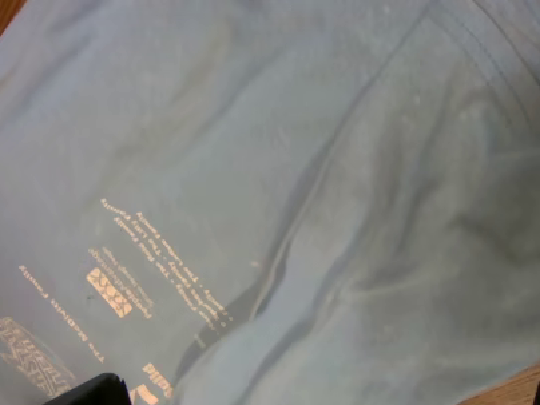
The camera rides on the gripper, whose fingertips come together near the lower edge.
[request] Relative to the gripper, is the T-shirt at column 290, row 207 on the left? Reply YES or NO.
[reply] YES
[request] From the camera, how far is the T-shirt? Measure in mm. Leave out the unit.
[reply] 245
